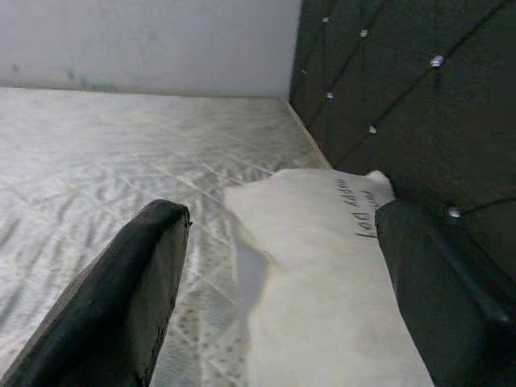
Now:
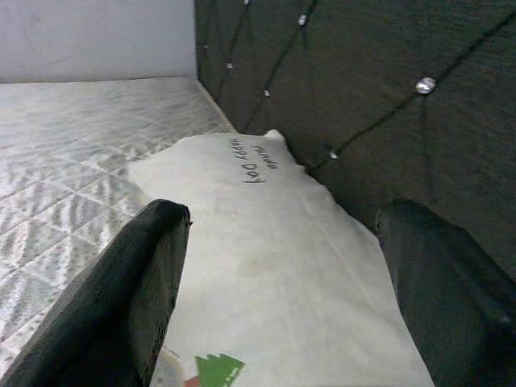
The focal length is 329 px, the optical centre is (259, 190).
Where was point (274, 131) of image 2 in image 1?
[378, 172]
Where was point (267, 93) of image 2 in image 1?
[372, 130]
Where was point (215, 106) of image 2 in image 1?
[306, 133]
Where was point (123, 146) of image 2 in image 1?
[216, 165]
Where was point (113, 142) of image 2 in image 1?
[206, 159]
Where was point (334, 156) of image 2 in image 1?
[456, 215]
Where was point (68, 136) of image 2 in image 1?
[166, 149]
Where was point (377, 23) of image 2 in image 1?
out of view
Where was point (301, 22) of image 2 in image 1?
[434, 64]
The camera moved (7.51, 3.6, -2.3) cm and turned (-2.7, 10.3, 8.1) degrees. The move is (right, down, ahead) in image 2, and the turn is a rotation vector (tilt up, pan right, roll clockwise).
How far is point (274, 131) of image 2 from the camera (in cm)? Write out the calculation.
Same point in image 1: (378, 172)
Lens distortion: small
Corrected for the turn = (378, 172) rotated by (2.7, -10.3, -8.1) degrees = (311, 146)
Parallax in x = 311 − 274 = 37 px
Pixels from centre = 311 − 259 = 52 px
Depth = (focal length × move right − pixels from centre × move ahead) ÷ parallax = (329 × 7.51 − 52 × (-2.3)) ÷ 37 = (2470.79 − (-119.6)) ÷ 37 = 2590.39 ÷ 37 = 70.0 cm
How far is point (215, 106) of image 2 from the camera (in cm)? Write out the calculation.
Same point in image 1: (306, 133)
Lens distortion: small
Corrected for the turn = (306, 133) rotated by (2.7, -10.3, -8.1) degrees = (237, 115)
Parallax in x = 237 − 215 = 22 px
Pixels from centre = 237 − 259 = -22 px
Depth = (focal length × move right − pixels from centre × move ahead) ÷ parallax = (329 × 7.51 − (-22) × (-2.3)) ÷ 22 = (2470.79 − 50.6) ÷ 22 = 2420.19 ÷ 22 = 110.0 cm
